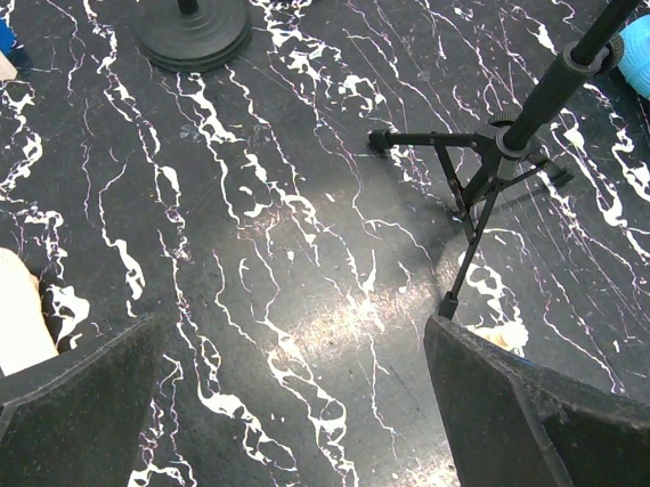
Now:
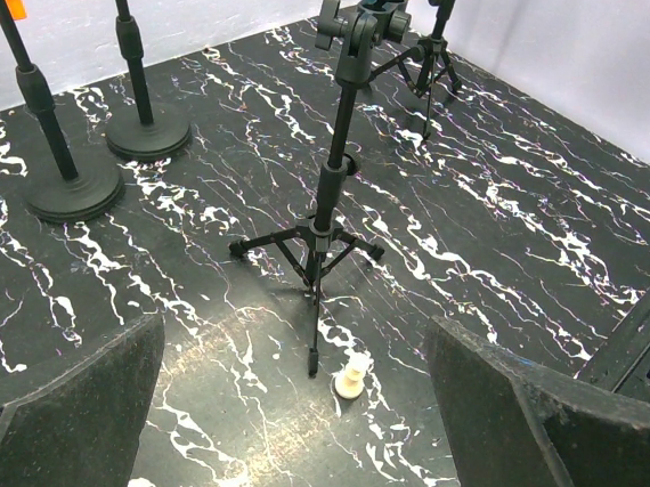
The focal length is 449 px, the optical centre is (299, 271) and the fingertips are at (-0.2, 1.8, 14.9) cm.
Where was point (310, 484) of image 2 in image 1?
[414, 448]
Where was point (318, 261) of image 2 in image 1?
[494, 189]
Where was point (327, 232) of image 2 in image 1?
[520, 152]
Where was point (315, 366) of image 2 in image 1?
[449, 315]
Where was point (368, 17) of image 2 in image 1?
out of view
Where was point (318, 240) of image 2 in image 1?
[505, 161]
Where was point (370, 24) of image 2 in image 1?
out of view
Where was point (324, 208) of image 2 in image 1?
[530, 119]
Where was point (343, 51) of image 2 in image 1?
out of view
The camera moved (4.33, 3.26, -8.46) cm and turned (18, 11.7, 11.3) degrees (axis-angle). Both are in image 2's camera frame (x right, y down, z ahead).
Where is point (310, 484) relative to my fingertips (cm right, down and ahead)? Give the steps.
In image 1: (414, 448)
Lens distortion: small
Corrected for the turn = (414, 448) rotated by (-18, -11.7, -11.3) degrees = (384, 604)
Shift in y = 604 − 484 = 120 px
Pixels from centre = 604 − 271 = 333 px
Depth = (focal length × move down − pixels from centre × move ahead) ÷ shift = (449 × 3.26 − 333 × (-8.46)) ÷ 120 = (1463.74 − (-2817.18)) ÷ 120 = 4280.92 ÷ 120 = 35.7 cm
Right of the camera = (x − centre x) × depth ÷ focal length = (310 − 299) × 35.7 ÷ 449 = 0.9 cm
Down from the camera = (y − centre y) × depth ÷ focal length = (484 − 271) × 35.7 ÷ 449 = 16.9 cm
Offset = (right, down, depth) − fingertips = (0.9, 16.9, 35.7) − (-0.2, 1.8, 14.9) = (1.1, 15.1, 20.8) cm
Would closing now pinch that exact spot? no
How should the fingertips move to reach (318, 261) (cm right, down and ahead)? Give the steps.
In image 1: (494, 189)
Lens distortion: small
Corrected for the turn = (494, 189) rotated by (-18, -11.7, -11.3) degrees = (386, 306)
Shift in x = 386 − 318 = 68 px
Pixels from centre = 386 − 299 = 87 px
Depth = (focal length × move right − pixels from centre × move ahead) ÷ shift = (449 × 4.33 − 87 × (-8.46)) ÷ 68 = (1944.17 − (-736.02)) ÷ 68 = 2680.19 ÷ 68 = 39.4 cm
Right of the camera = (x − centre x) × depth ÷ focal length = (318 − 299) × 39.4 ÷ 449 = 1.7 cm
Down from the camera = (y − centre y) × depth ÷ focal length = (261 − 271) × 39.4 ÷ 449 = -0.9 cm
Offset = (right, down, depth) − fingertips = (1.7, -0.9, 39.4) − (-0.2, 1.8, 14.9) = (1.9, -2.7, 24.5) cm
Would closing now pinch that exact spot? no
